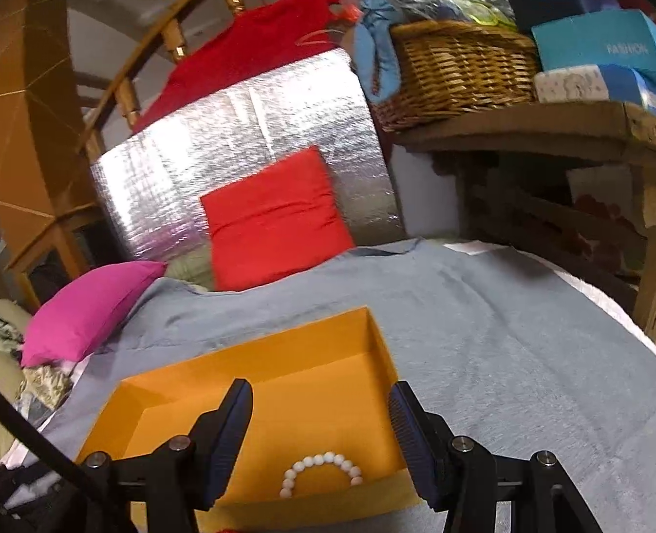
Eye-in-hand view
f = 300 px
[request] What is the depth value of the square red cushion at [276, 221]?
[reply] 81.4cm
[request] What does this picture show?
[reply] A gripper's two dark jaws are over an open orange box holding a string of white beads, on a grey cloth with cushions, a silver foil panel and a cluttered shelf behind.
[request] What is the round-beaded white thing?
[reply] A beaded bracelet or string of beads
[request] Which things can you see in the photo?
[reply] An orange box, white beads, a grey cloth, red and pink cushions, a silver foil panel, a wicker basket, a wooden shelf and some boxes.
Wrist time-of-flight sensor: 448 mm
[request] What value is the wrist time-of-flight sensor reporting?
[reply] The wrist time-of-flight sensor reports 448 mm.
[request] What's the range from the camera to the woven wicker basket at [454, 70]?
[reply] 44.9cm
